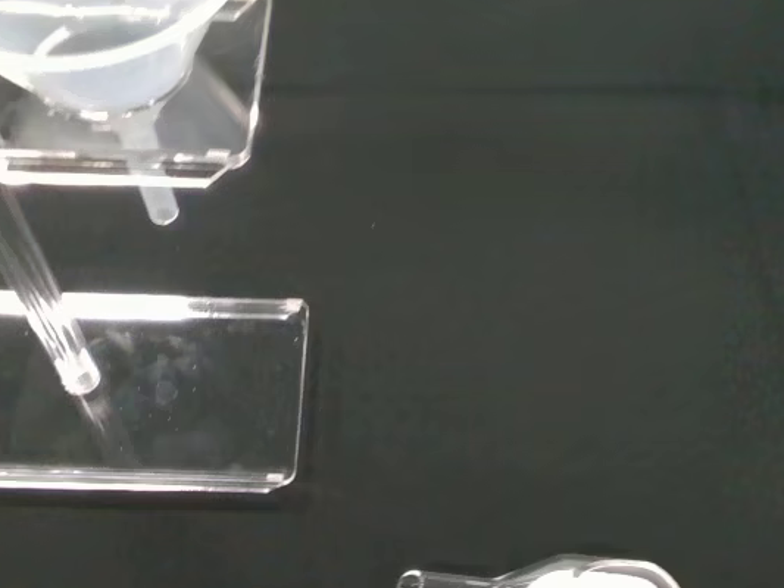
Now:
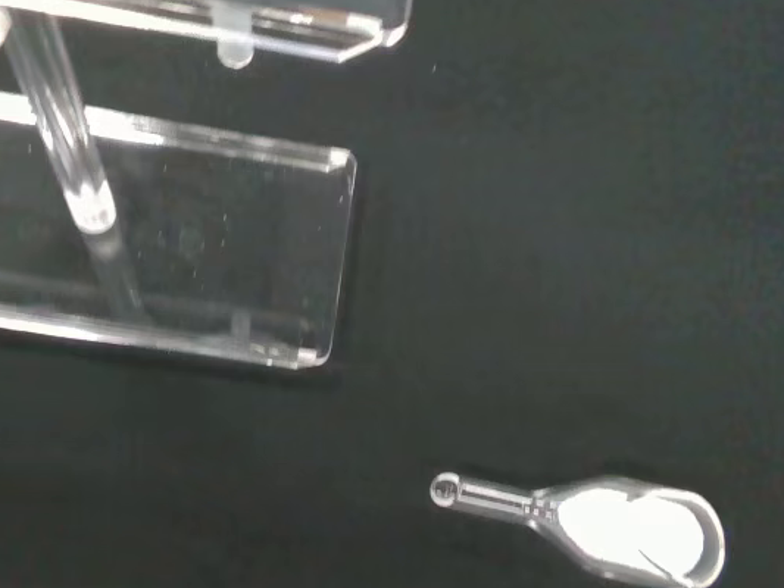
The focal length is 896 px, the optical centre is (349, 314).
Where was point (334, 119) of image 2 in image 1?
[289, 276]
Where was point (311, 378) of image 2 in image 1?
[281, 500]
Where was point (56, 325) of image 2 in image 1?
[55, 480]
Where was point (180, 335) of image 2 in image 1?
[159, 475]
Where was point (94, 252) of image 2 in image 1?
[83, 410]
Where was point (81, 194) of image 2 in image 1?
[66, 360]
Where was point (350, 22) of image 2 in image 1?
[209, 154]
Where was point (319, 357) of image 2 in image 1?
[286, 479]
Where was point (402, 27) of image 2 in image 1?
[244, 151]
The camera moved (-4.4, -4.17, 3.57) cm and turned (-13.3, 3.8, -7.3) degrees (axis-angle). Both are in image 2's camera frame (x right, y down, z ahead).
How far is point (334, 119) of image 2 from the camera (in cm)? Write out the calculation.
In image 1: (289, 276)
Lens distortion: small
Corrected for the turn = (289, 276) rotated by (13.3, -3.8, 7.3) degrees = (245, 49)
Disparity in x = 245 - 334 = -89 px
Pixels from centre = 245 - 349 = -104 px
Depth = (focal length · move right - pixels from centre · move ahead) / disparity = (896 · (-4.4) - (-104) · 3.57) / (-89) = (-3942.4 - (-371.28)) / (-89) = -3571.12 / (-89) = 40.1 cm
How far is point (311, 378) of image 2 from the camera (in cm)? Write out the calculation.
In image 1: (281, 500)
Lens distortion: small
Corrected for the turn = (281, 500) rotated by (13.3, -3.8, 7.3) degrees = (213, 277)
Disparity in y = 277 - 378 = -101 px
Pixels from centre = 277 - 314 = -37 px
Depth = (focal length · move down - pixels from centre · move ahead) / disparity = (896 · (-4.17) - (-37) · 3.57) / (-101) = (-3736.32 - (-132.09)) / (-101) = -3604.23 / (-101) = 35.7 cm
